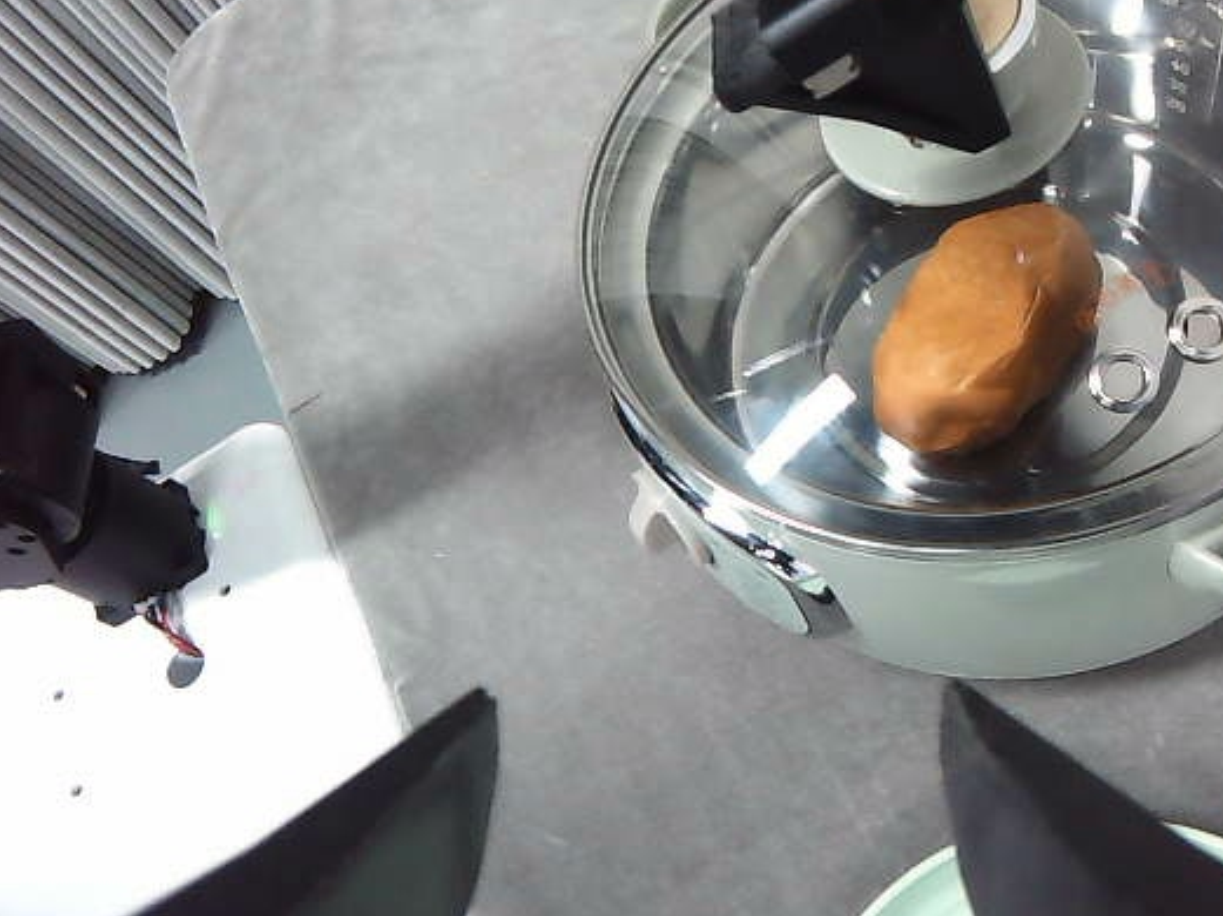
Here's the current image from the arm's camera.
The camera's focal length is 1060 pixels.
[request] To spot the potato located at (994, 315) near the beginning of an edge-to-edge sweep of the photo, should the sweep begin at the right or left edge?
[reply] Right
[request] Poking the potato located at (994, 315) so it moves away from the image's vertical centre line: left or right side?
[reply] Left
